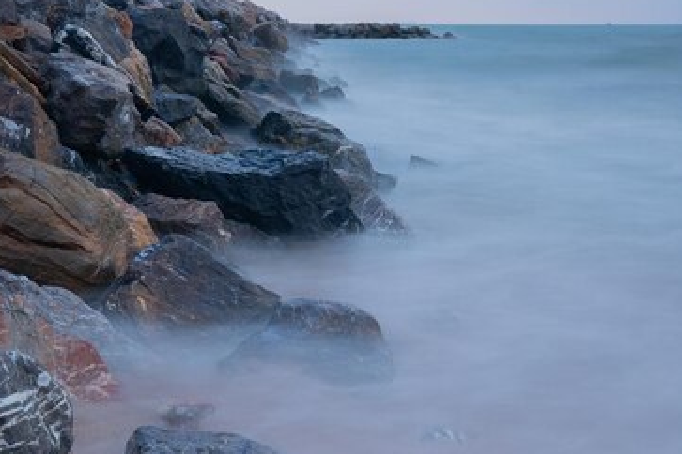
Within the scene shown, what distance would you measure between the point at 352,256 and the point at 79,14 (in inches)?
157

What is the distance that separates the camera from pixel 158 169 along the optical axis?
7.66m

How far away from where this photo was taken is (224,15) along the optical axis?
23340mm

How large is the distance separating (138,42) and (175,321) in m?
7.05

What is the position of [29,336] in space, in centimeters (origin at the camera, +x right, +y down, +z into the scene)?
(-132, 46, 442)

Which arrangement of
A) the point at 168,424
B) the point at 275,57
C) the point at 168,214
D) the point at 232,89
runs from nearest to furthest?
the point at 168,424, the point at 168,214, the point at 232,89, the point at 275,57

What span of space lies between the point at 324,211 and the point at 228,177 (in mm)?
903

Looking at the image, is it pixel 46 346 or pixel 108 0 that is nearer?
pixel 46 346

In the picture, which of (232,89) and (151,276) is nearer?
(151,276)

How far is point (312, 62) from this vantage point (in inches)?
1376

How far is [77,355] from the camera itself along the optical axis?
15.3 ft

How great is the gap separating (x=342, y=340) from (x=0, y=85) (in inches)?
119

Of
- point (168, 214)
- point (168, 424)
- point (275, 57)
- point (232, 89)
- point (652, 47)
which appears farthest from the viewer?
point (652, 47)

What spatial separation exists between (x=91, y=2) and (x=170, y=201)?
12.5 ft

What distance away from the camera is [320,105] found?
20558 mm

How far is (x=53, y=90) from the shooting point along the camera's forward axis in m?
7.61

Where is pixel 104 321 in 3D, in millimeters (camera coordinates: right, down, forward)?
(-1151, 460, 5082)

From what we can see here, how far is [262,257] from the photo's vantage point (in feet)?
25.1

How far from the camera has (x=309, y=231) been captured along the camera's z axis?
8.05 m

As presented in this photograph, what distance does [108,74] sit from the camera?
8.16 meters

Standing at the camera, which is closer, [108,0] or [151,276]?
[151,276]

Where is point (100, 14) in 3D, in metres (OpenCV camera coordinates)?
(-2.36, -2.09, 10.11)

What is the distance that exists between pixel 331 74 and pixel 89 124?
24413 mm
